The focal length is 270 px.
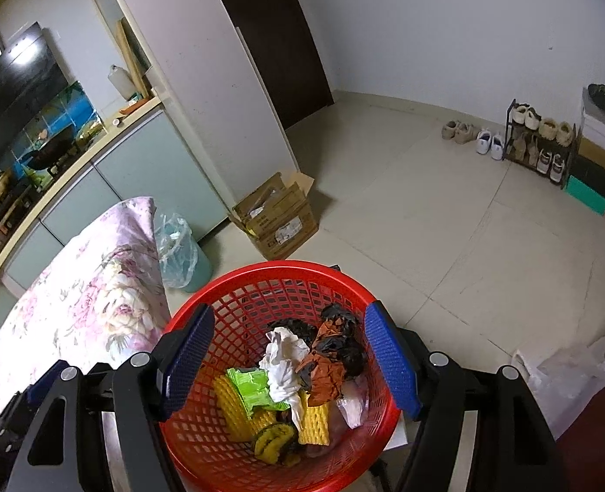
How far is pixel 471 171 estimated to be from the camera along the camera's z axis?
43.84 inches

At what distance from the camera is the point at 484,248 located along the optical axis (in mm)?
860

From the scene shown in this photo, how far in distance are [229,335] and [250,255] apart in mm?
954

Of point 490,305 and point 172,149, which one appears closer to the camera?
point 490,305

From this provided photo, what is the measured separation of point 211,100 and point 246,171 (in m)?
0.321

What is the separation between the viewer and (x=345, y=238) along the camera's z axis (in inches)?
43.50

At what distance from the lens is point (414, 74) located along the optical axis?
4.571 ft

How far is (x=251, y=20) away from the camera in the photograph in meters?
1.346

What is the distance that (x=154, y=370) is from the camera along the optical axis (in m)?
0.068

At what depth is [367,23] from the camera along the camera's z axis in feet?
4.218

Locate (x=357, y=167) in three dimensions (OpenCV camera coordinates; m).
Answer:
(0.298, -0.419, 1.384)

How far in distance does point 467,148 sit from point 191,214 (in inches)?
60.26

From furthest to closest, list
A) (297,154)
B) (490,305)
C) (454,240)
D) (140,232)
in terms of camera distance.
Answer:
(297,154) → (454,240) → (490,305) → (140,232)

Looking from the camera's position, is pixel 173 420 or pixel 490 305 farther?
pixel 490 305

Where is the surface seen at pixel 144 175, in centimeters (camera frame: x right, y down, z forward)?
(-67.7, -30.3, 98.0)

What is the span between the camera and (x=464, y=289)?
0.799 metres

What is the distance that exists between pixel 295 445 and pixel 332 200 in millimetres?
1158

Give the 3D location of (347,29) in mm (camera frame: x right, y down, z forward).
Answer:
(344, -1542, 1428)

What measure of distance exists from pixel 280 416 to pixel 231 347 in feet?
0.302

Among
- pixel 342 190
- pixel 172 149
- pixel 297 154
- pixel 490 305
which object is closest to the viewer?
pixel 490 305

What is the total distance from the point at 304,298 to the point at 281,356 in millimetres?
59

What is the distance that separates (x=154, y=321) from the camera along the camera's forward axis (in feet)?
0.854

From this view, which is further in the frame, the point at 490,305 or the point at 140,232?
the point at 490,305
